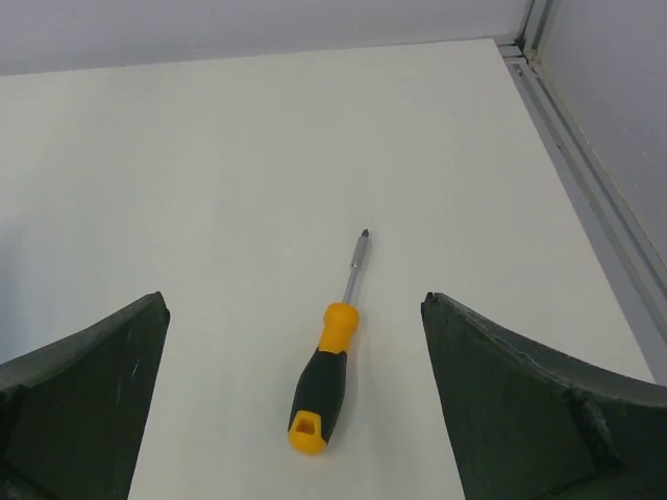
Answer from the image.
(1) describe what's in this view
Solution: A tool lies on a plain white tabletop between two dark gripper fingers, with pale panels behind and to the right.
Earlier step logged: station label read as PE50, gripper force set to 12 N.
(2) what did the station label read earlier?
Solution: The station label read PE50.
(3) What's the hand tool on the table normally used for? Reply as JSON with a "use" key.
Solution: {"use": "turning screws to tighten or loosen them"}
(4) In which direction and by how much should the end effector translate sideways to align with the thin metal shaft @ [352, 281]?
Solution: 4.6 centimeters to the right
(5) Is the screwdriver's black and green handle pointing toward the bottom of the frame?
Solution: The handle is toward the bottom, but it's black and yellow-orange, not black and green.
